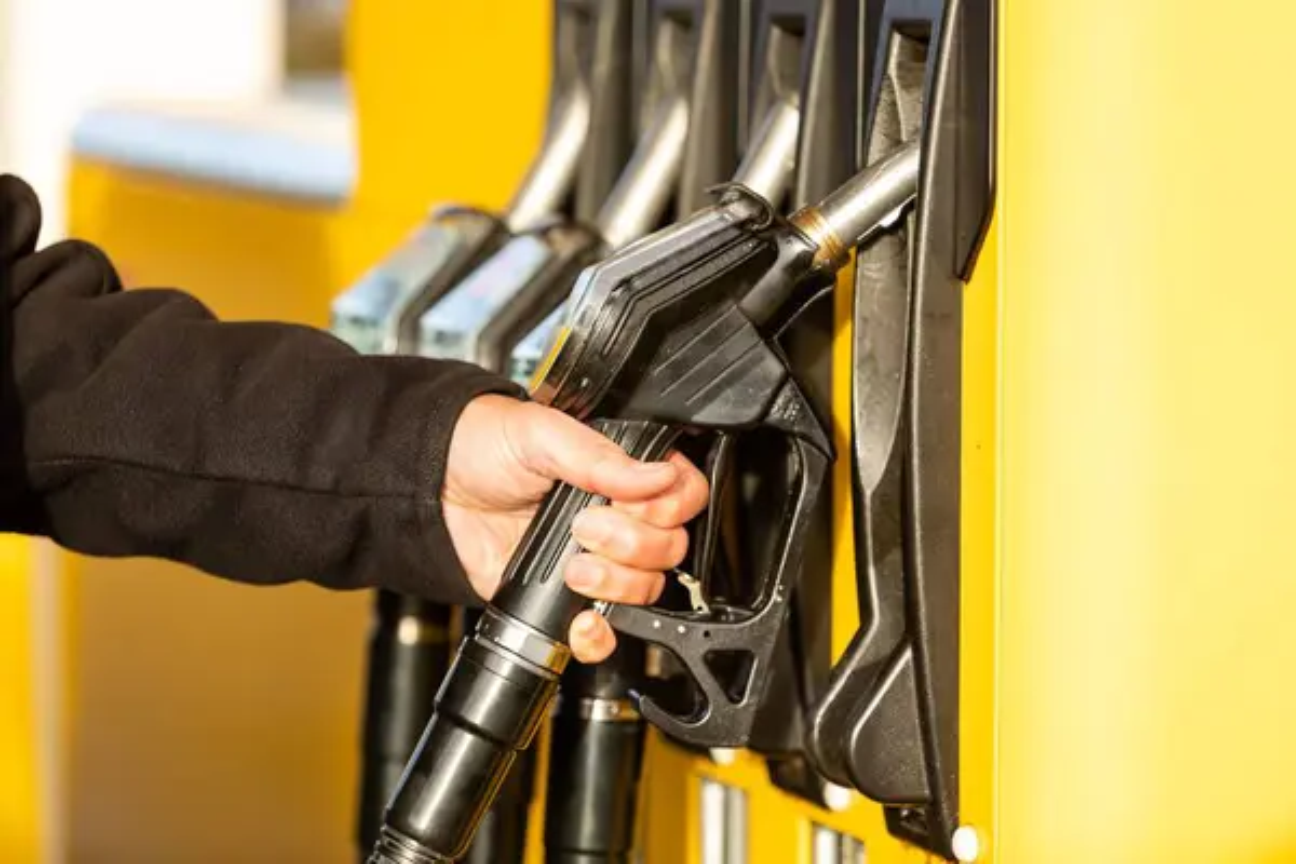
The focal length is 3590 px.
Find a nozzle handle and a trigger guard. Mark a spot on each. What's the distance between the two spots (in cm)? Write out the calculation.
Nozzle handle: at (558, 545), depth ~ 163.4 cm
Trigger guard: at (694, 653), depth ~ 164.6 cm
Offset across the image ~ 8.0 cm
Depth offset = 164.6 - 163.4 = 1.2 cm
Straight-line distance = sqrt(offset across the image**2 + depth offset**2) = sqrt(8.0**2 + 1.2**2) = 8.1 cm
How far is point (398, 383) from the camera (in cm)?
173.6
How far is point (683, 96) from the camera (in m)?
1.909
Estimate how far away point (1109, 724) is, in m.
1.591
